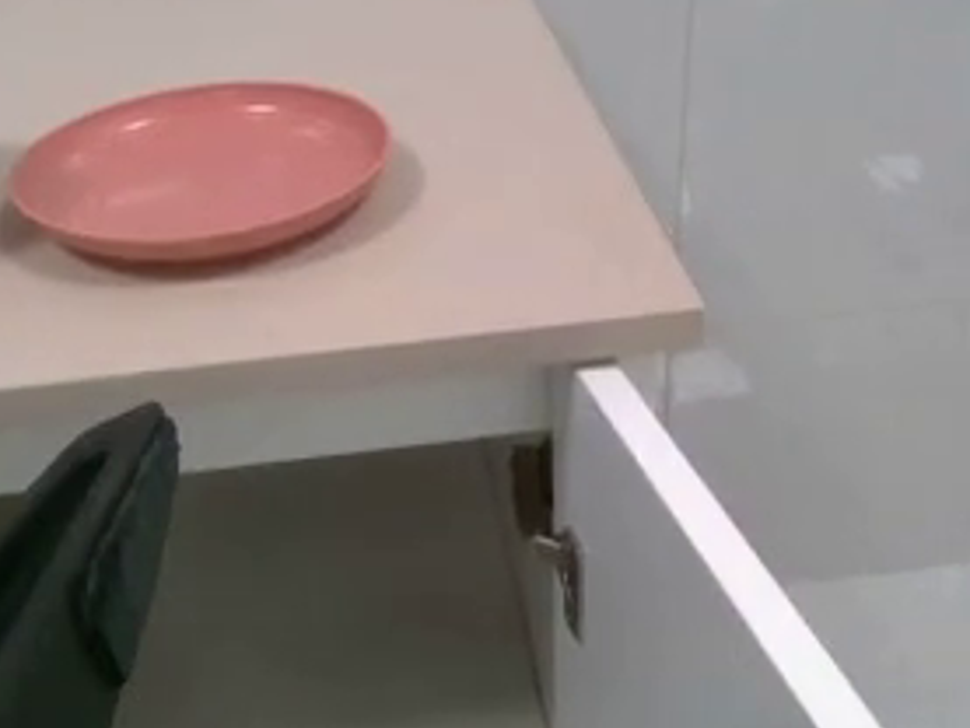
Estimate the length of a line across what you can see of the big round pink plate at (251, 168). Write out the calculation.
True size ~ 16.6 cm
Edges: (11, 189), (384, 158)
Size in pixels = sqrt((384 - 11)**2 + (189 - 158)**2) = 374 px
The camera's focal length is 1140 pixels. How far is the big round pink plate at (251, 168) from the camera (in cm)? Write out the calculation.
Distance from the camera = focal length * true size / size in pixels = 1140 * 16.6 / 374 = 50.6 cm
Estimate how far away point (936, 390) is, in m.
1.274
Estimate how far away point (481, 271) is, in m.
0.464
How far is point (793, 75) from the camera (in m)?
1.005
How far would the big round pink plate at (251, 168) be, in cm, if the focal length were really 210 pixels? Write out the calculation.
Distance from the camera = focal length * true size / size in pixels = 210 * 16.6 / 374 = 9.3 cm
